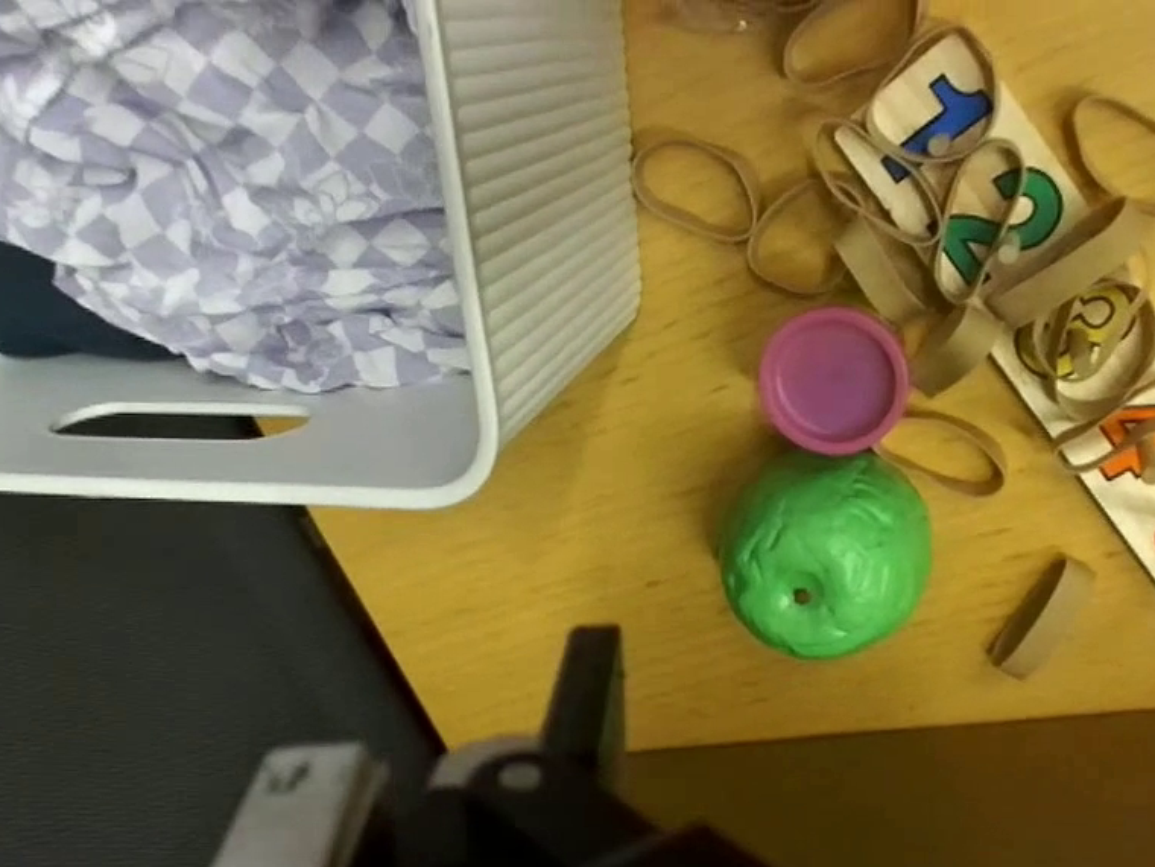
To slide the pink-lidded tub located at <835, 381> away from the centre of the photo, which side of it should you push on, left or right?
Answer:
Left
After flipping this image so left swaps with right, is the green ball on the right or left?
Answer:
Left
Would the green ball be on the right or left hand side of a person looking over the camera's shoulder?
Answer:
Right
